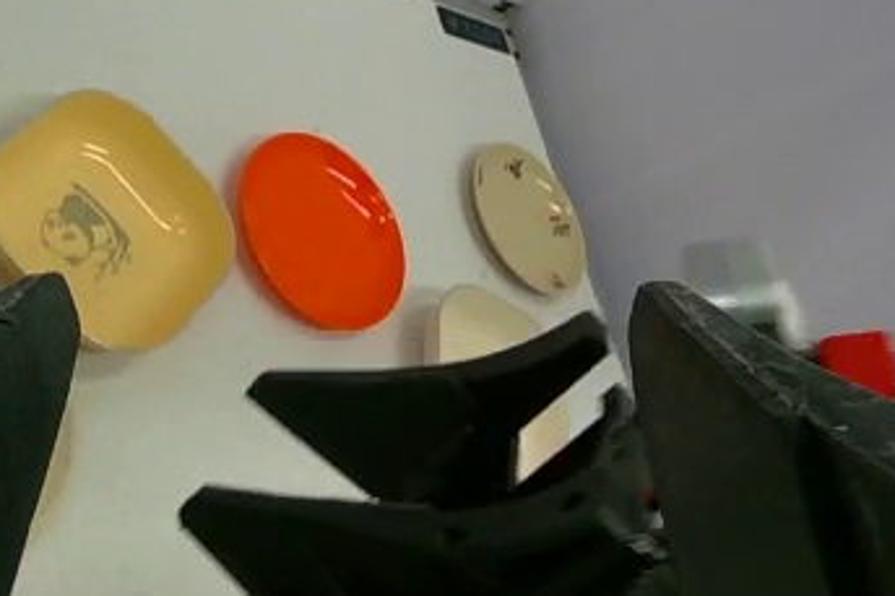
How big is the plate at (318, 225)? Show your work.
Physical span ≈ 15.1 cm
Edge pixels: (273, 136), (369, 327)
Span in the image = √((369 − 273)² + (327 − 136)²) = 214 px
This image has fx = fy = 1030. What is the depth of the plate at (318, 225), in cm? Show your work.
Depth = focal length × physical span ÷ span in the image = 1030 × 15.1 ÷ 214 = 72.7 cm
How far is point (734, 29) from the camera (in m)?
0.969
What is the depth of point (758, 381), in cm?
10.0
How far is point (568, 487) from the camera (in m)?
0.263
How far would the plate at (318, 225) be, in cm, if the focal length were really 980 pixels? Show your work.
Depth = focal length × physical span ÷ span in the image = 980 × 15.1 ÷ 214 = 69.1 cm
